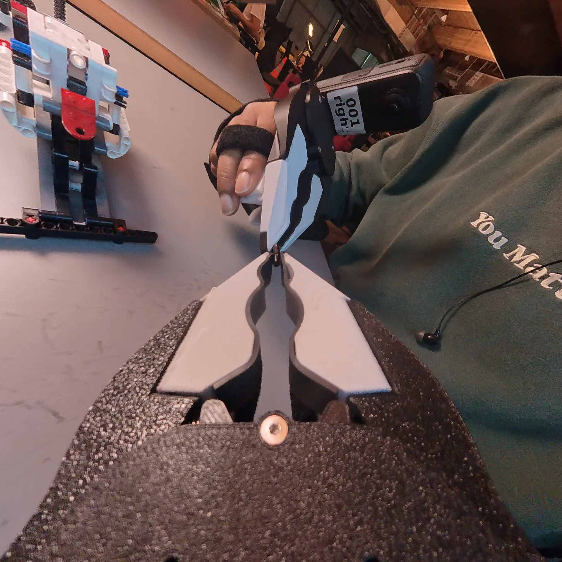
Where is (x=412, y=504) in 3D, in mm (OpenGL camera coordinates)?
(24, -40, -42)

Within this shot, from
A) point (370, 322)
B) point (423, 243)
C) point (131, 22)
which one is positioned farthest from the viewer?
point (131, 22)

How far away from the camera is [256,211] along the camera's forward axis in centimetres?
21.4

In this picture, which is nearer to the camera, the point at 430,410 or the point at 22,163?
the point at 430,410

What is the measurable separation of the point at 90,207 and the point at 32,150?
0.08m

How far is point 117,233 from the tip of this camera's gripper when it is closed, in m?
0.13

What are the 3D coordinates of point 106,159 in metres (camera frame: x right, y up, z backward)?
(-0.178, 0.124, -0.241)

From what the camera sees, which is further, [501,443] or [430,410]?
[501,443]

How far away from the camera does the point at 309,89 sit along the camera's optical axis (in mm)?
189

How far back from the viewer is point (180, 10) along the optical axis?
2.595 feet

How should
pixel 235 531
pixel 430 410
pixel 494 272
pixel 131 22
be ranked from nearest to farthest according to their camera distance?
pixel 235 531 → pixel 430 410 → pixel 494 272 → pixel 131 22

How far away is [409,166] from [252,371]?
370 millimetres

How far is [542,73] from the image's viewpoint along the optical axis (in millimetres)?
3395

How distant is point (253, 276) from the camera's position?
0.366 ft

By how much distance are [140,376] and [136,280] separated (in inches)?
5.51

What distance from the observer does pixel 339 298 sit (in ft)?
0.32

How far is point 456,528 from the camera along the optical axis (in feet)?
0.13

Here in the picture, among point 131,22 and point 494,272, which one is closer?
point 494,272

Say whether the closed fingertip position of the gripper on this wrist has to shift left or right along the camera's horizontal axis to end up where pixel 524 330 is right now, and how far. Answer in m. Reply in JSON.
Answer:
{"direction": "right", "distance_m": 0.200}

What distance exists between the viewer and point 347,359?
0.239ft

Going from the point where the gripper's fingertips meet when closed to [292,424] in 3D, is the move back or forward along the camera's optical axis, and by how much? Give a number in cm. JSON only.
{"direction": "back", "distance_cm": 9.9}

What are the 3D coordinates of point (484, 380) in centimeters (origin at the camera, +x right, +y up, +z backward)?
(17.3, -8.5, -20.1)

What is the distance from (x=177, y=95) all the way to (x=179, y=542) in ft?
1.95

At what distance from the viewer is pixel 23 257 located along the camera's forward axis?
0.490 feet

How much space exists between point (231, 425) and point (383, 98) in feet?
0.78

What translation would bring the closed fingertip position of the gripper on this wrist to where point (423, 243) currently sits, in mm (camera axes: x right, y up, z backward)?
(165, 30, -122)

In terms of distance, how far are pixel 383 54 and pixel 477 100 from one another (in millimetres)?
6353
